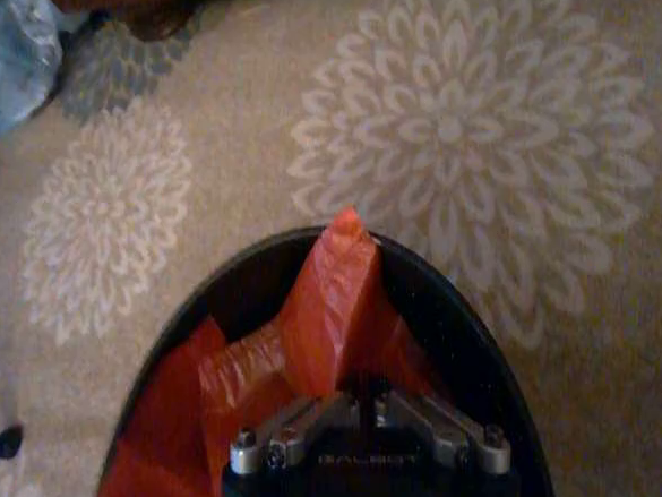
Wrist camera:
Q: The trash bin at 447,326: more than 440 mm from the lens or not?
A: no
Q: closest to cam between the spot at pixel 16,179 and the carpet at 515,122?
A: the carpet at 515,122
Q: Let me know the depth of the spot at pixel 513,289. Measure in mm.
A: 410 mm
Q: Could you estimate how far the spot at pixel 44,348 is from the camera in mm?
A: 551 mm
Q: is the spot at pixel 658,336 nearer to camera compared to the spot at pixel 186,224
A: yes
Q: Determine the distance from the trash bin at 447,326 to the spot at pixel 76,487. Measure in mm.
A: 519 mm
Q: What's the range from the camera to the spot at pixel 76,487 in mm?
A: 466 mm
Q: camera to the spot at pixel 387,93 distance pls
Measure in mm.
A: 535 mm
